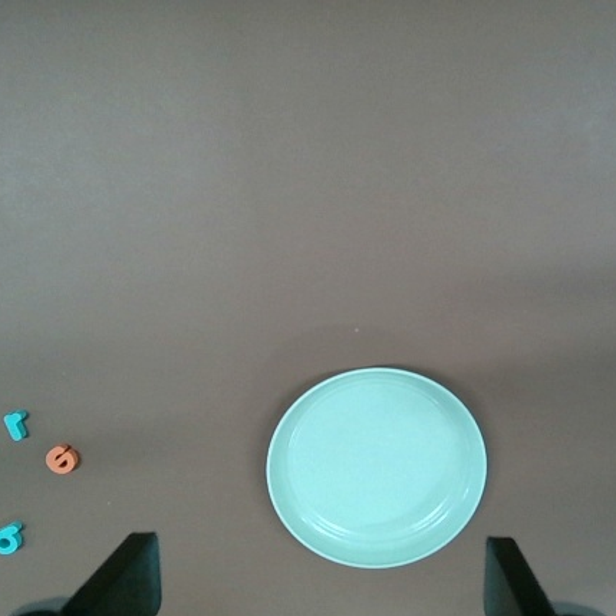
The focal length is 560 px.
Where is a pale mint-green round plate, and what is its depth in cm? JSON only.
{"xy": [378, 463], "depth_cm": 51.9}
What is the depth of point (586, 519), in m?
0.542
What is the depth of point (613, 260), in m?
0.481
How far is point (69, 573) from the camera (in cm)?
54.4
